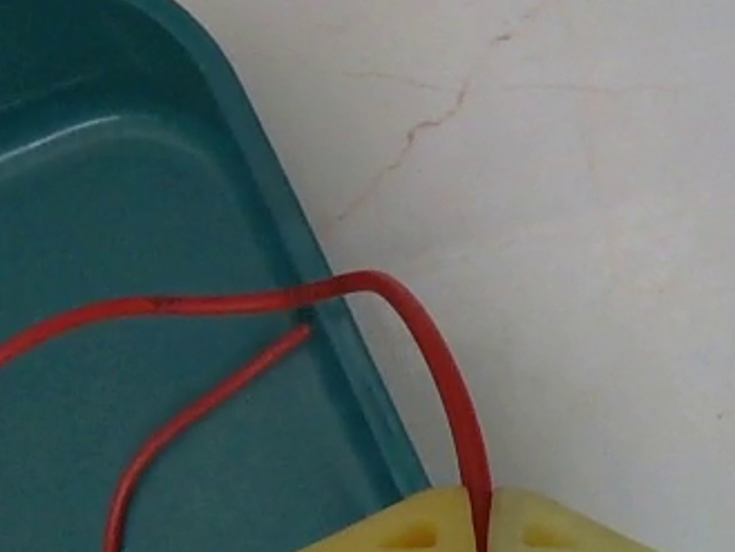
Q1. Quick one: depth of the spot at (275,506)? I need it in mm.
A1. 225 millimeters from the camera.

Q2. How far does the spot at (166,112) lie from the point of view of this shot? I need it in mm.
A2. Somewhere near 232 millimeters.

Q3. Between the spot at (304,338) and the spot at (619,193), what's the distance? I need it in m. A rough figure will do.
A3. I get 0.09 meters.

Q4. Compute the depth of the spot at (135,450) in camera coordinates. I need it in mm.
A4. 230 millimeters or so.

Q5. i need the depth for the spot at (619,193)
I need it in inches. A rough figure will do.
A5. 9 inches.

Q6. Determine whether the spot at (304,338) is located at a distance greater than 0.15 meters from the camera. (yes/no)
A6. yes

